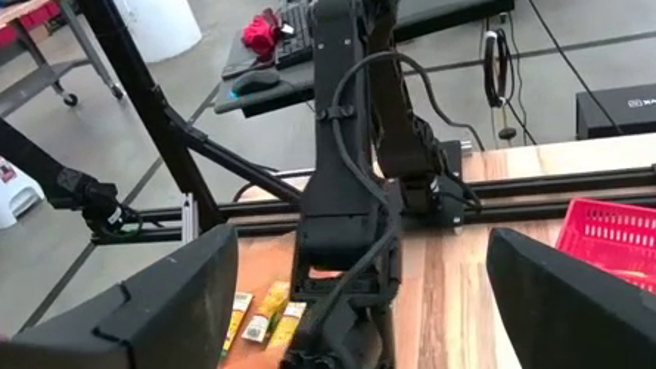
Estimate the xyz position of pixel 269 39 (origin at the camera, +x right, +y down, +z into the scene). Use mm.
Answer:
(-166, -409, 1330)

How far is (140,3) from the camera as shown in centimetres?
404.7

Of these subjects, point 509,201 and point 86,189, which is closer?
point 509,201

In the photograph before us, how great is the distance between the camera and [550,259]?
0.289ft

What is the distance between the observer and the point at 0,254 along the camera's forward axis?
2641mm

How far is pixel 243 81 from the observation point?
117.6 centimetres

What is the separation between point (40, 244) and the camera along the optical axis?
8.594 feet

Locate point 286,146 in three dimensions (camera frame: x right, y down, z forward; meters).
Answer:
(-0.229, -0.210, 2.641)

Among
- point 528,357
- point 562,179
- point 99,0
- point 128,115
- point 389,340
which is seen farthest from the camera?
point 128,115

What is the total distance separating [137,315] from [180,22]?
181.78 inches

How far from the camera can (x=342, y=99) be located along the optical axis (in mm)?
389

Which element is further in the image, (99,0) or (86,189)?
(86,189)

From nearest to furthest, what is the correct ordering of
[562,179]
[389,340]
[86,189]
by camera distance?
[389,340], [562,179], [86,189]

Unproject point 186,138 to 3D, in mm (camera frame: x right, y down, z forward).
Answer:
(-216, -71, 724)

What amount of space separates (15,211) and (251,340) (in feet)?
9.431

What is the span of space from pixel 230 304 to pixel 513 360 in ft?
1.738

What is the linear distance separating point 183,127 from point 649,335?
0.713 metres

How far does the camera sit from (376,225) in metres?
0.359

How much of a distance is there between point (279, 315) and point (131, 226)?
1.425ft

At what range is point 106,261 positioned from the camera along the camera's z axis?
2353 mm

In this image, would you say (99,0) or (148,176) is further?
(148,176)

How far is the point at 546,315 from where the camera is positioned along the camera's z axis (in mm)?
84

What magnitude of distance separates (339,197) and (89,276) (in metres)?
2.278
